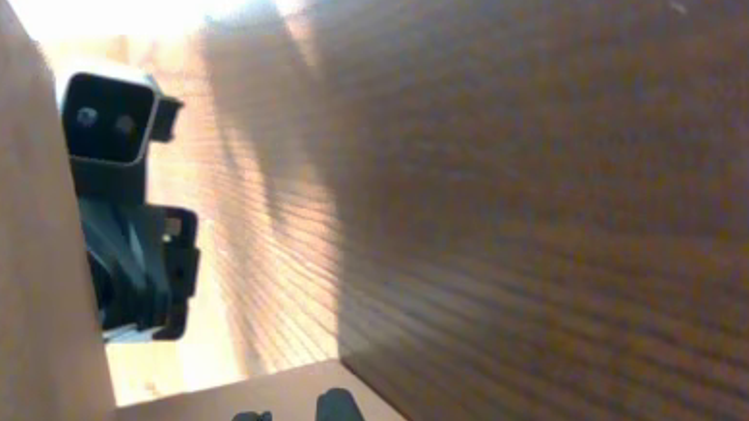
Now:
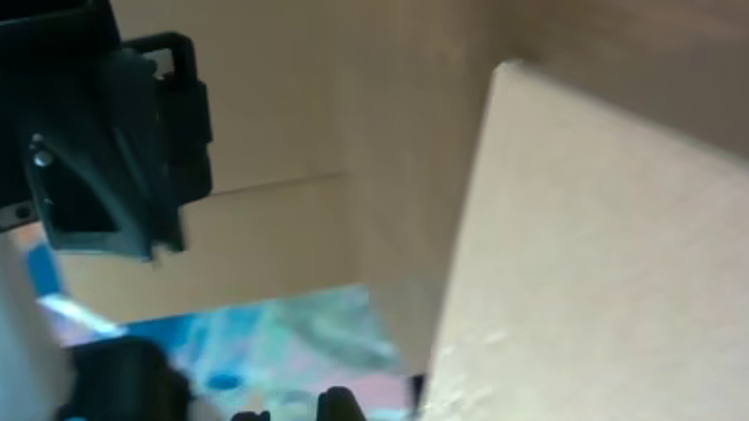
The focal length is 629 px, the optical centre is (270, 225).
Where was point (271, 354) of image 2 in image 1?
out of view
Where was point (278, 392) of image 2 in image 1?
out of view
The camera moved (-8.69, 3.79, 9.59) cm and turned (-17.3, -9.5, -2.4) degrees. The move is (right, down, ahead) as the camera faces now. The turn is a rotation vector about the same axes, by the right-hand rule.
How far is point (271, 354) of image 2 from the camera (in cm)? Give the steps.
Same point in image 1: out of view, so can't triangulate
Depth ≈ 113.0 cm
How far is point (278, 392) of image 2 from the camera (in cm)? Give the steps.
Same point in image 1: out of view, so can't triangulate
Depth ≈ 114.5 cm
